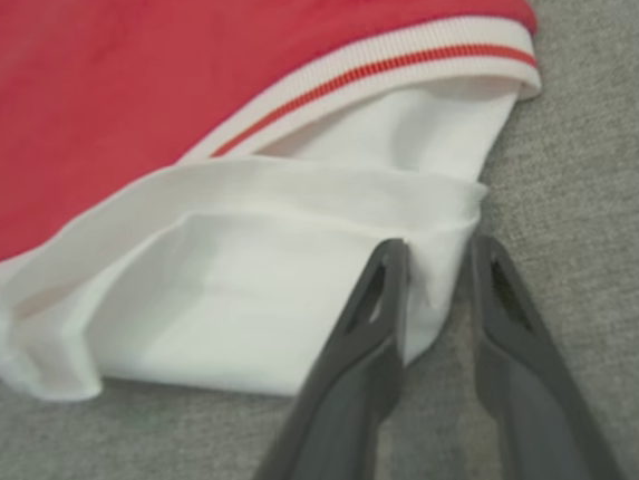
| camera-to-T-shirt near x=153, y=10 distance | 7 inches |
| pixel x=95, y=149 to pixel x=263, y=55 straight line | 2 inches |
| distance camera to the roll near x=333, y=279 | roll not visible |
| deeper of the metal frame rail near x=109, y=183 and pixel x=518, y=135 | not in this picture |
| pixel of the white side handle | no white side handle in this image |
